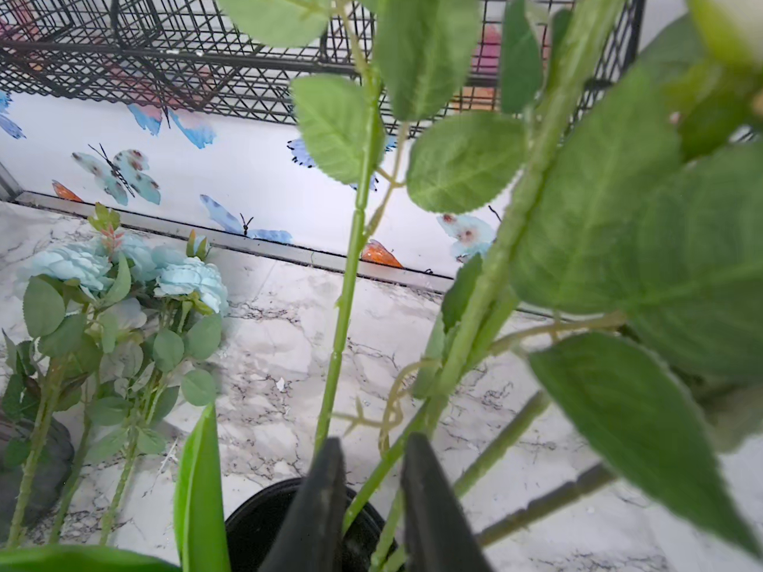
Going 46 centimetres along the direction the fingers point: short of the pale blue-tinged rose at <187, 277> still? no
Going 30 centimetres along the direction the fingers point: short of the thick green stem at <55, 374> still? no
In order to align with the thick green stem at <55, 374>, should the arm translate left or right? My answer: left.
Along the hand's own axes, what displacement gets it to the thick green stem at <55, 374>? In the gripper frame, the offset from the fingertips to the thick green stem at <55, 374> is 27.1 centimetres left, 16.4 centimetres down and 19.1 centimetres forward.
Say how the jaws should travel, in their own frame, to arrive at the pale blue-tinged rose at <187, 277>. Go 19.0 centimetres left, 13.3 centimetres down and 29.1 centimetres forward.
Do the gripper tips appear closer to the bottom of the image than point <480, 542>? No.
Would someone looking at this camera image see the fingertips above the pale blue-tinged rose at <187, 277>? No.
